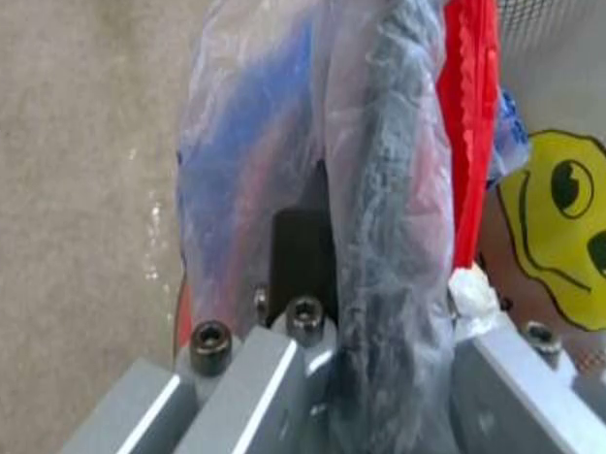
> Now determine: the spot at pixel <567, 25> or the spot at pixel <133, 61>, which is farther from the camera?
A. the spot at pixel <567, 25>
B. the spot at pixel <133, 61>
B
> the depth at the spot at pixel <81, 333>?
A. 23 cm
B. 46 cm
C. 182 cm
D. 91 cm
B
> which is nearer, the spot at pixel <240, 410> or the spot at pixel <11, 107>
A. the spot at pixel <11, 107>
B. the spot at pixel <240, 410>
B
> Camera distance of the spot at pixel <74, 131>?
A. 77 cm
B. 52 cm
B
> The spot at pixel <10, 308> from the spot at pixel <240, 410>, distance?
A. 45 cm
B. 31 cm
A
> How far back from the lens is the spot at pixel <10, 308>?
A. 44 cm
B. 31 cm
A
